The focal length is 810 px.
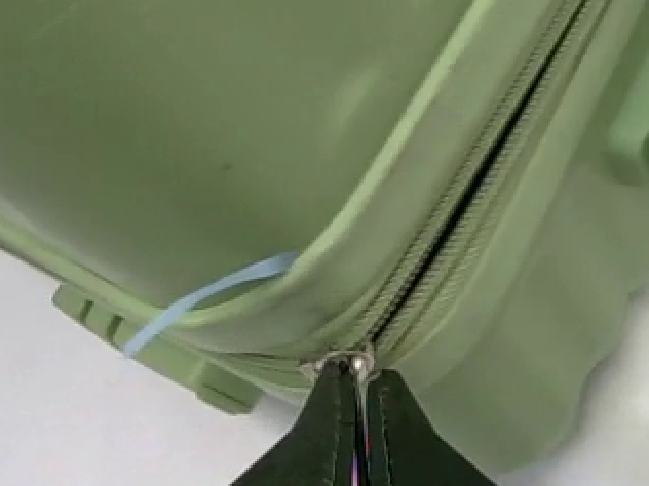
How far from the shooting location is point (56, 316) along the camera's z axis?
0.424 m

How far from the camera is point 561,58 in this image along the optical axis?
16.4 cm

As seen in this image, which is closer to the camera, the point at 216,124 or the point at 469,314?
the point at 216,124

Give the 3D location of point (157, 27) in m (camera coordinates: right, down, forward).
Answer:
(-0.025, -0.032, 0.124)

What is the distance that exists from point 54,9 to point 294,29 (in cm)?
3.8

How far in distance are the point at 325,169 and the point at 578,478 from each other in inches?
6.12

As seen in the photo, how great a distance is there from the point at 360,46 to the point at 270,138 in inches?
0.92

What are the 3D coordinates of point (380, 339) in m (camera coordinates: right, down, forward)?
(0.011, 0.019, 0.158)

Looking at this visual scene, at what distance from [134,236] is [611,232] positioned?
13.3 cm

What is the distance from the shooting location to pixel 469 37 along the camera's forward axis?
14.8cm

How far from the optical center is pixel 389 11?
14.4 cm

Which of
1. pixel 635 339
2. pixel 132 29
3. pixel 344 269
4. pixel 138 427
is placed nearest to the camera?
pixel 132 29

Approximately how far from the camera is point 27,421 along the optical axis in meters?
0.398

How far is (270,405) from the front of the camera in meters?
0.323

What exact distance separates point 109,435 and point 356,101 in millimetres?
265

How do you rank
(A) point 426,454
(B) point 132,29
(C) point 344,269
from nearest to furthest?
(A) point 426,454 < (B) point 132,29 < (C) point 344,269

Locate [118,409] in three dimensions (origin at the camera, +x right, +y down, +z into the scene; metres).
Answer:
(-0.093, 0.075, 0.369)

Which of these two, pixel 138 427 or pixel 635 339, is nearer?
pixel 635 339

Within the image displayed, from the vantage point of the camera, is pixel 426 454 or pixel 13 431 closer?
pixel 426 454

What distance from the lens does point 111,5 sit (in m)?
0.120

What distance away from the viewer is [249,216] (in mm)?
141

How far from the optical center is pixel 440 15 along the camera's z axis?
14.9 centimetres

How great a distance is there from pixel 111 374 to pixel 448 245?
26.2 centimetres
